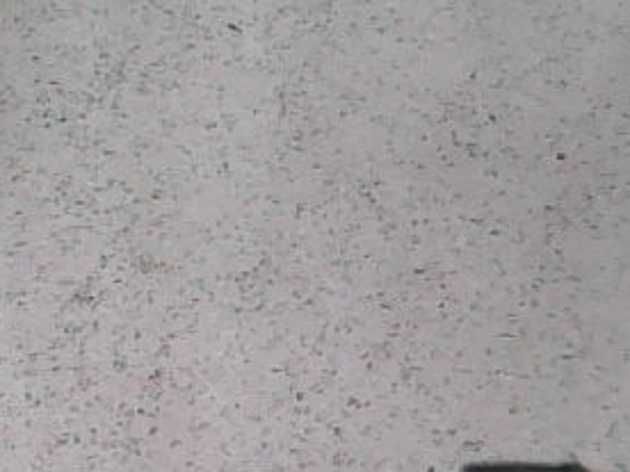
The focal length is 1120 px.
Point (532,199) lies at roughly 15.0 inches from the camera.
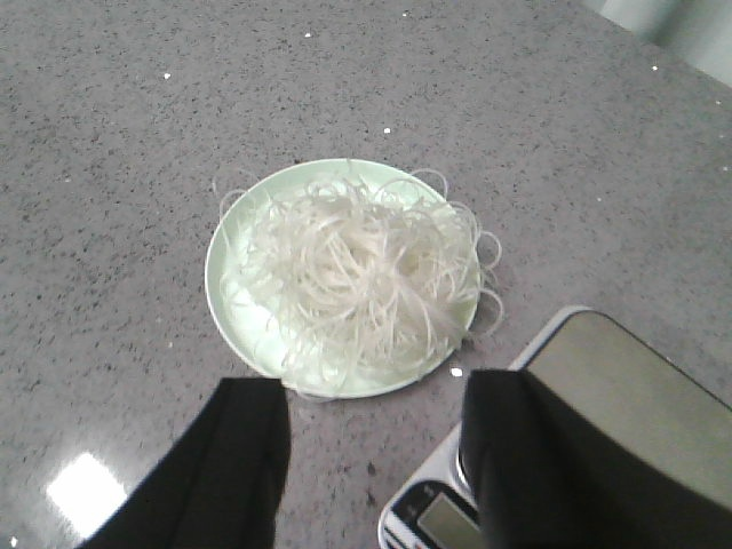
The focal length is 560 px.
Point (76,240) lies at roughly 15.5 inches from the camera.
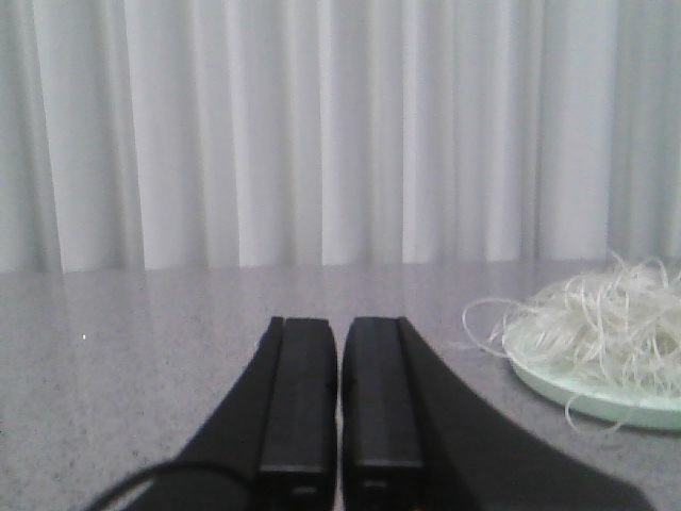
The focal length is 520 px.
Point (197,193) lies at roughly 32.6 inches from the camera.
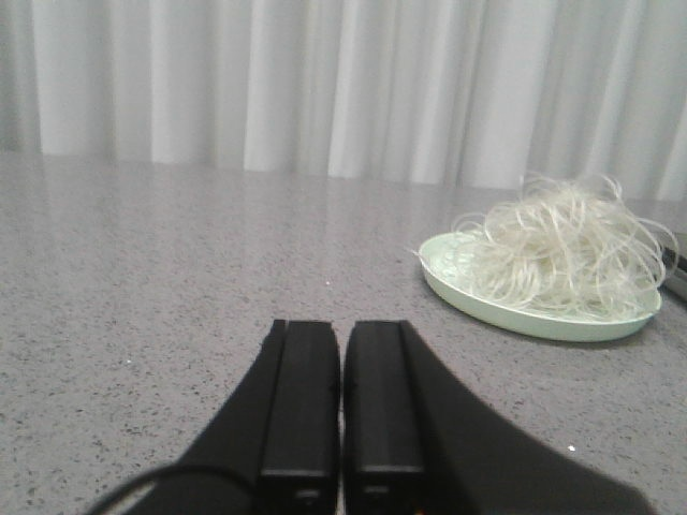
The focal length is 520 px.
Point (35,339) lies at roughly 12.1 inches from the camera.
